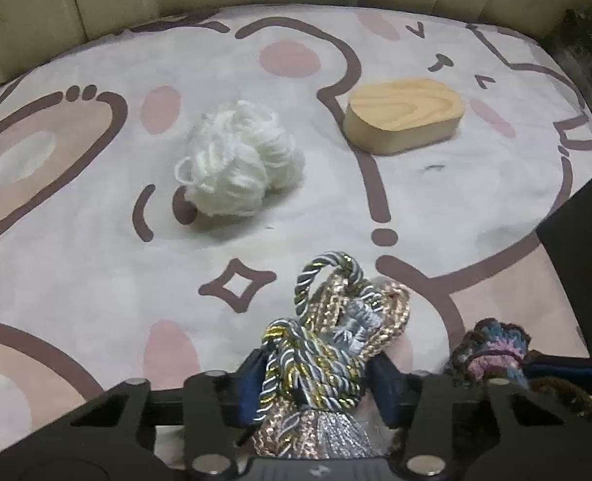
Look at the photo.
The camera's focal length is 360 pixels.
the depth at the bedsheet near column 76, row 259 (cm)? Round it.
17 cm.
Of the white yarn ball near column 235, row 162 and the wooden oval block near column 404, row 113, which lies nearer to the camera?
Going with the white yarn ball.
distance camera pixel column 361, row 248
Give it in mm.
The camera is 188 mm from pixel column 361, row 248.
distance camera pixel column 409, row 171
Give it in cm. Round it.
Close to 22 cm.
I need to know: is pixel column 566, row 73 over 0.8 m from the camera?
No.
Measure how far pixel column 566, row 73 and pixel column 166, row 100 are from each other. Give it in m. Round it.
It comes to 0.46 m.
